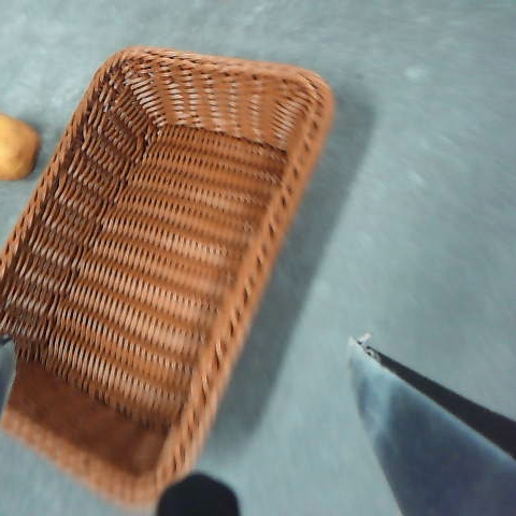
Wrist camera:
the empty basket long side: 0.288 meters
